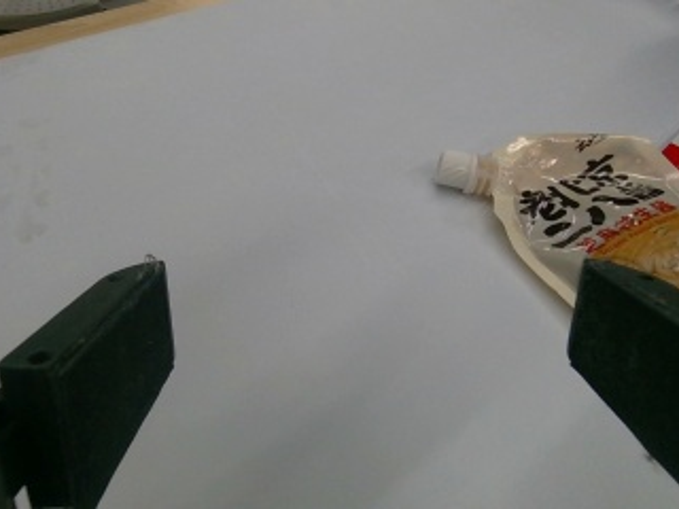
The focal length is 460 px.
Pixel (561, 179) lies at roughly 23 cm from the camera.
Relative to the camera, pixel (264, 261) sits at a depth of 20 cm.
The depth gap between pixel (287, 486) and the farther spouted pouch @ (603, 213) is 6 cm.
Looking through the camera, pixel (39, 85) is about 29 cm away.
